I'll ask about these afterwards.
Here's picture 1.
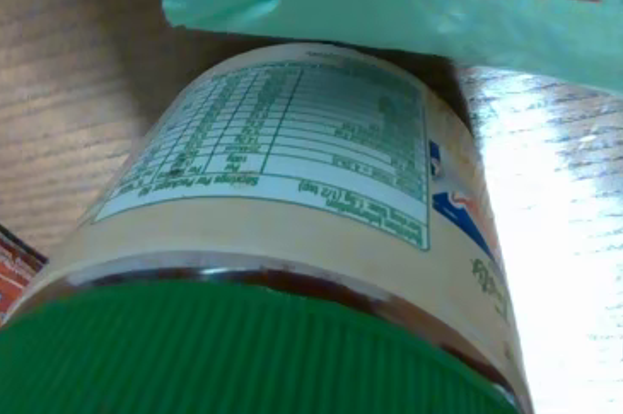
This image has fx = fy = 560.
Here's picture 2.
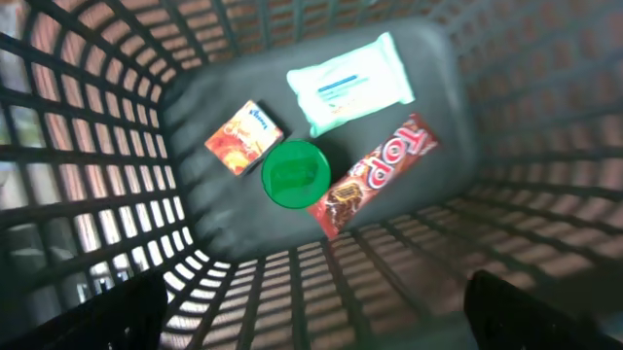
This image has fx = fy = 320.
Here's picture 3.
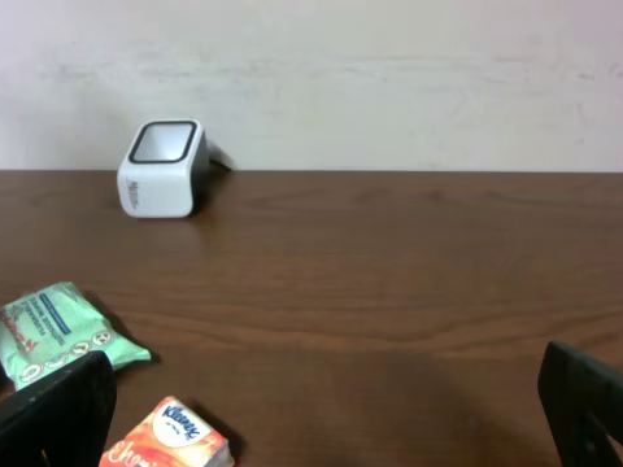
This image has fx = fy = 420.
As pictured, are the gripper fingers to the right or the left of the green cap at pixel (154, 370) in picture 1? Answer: right
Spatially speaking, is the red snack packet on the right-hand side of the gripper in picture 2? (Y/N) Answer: Y
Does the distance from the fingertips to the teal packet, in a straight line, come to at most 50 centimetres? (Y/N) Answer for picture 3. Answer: Y
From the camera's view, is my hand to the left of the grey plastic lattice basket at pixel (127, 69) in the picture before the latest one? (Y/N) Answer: N
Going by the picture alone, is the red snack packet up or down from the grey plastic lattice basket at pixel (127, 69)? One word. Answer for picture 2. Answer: down
